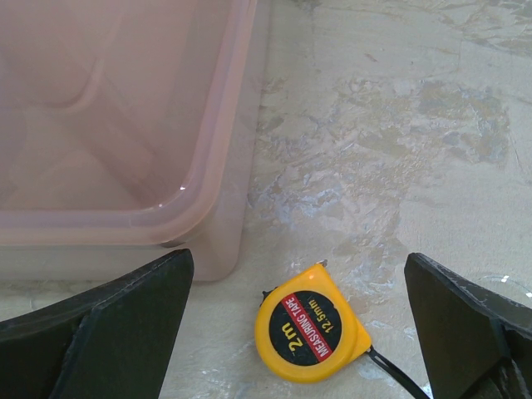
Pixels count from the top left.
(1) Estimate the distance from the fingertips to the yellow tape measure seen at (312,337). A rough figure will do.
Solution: 68 millimeters
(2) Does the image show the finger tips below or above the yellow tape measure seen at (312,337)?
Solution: above
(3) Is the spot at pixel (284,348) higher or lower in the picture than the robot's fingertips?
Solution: lower
